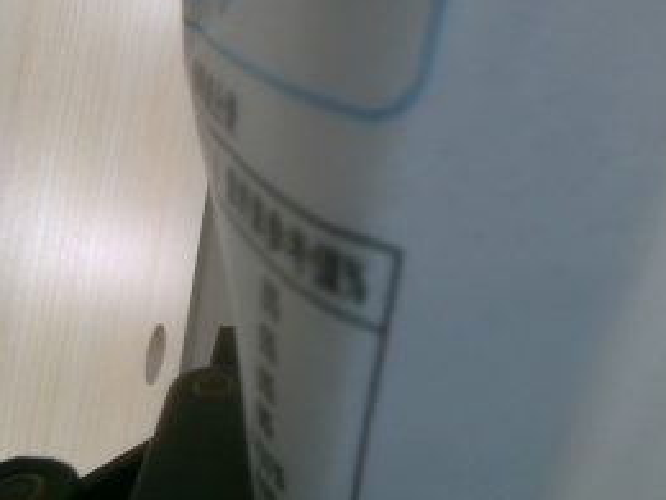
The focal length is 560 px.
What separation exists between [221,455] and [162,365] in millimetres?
395

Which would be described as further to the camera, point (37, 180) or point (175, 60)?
point (175, 60)

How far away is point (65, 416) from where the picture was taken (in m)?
0.283

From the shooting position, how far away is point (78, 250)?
28.0 centimetres

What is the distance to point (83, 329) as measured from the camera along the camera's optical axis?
11.57 inches

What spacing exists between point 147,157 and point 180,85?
80 millimetres

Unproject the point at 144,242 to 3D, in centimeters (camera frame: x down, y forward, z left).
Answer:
(-0.5, 37.6, 13.0)

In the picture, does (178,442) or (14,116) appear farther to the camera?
(14,116)

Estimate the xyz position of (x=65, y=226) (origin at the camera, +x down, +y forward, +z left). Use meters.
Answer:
(-0.011, 0.264, 0.131)

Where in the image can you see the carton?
(546, 260)

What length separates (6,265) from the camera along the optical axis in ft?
0.717

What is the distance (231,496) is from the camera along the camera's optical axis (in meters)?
0.067

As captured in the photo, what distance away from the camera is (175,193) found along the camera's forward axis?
0.433m

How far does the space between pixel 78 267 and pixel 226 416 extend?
0.234m

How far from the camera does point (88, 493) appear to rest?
0.231 ft

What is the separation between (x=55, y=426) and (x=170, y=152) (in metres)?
0.214

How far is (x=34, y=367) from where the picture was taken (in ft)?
0.812

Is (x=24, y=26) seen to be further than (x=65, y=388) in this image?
No
